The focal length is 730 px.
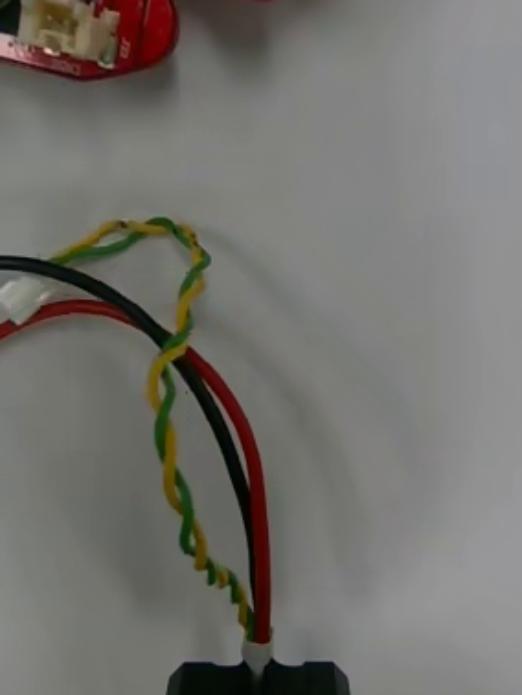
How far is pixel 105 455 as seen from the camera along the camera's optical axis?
0.109 metres

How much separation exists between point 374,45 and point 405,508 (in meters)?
0.066

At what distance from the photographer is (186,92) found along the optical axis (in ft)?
0.306

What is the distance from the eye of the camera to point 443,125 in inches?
3.67

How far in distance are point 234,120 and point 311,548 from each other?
6.4 centimetres

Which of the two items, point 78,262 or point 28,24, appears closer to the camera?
point 28,24

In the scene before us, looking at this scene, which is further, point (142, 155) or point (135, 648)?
point (135, 648)

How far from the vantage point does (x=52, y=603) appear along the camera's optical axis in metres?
0.117

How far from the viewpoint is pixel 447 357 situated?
10.2 cm

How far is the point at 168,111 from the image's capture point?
94mm

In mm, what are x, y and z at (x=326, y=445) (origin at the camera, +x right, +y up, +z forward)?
(10, -14, 107)

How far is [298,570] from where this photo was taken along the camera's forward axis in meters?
0.114

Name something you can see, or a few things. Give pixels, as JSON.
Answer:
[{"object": "cable", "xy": [170, 352]}]

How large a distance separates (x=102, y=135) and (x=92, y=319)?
0.025 meters

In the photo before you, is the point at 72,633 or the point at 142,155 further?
the point at 72,633

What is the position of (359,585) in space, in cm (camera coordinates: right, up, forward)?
(1.5, -3.7, 11.4)

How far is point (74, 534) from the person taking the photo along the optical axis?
11.3 centimetres
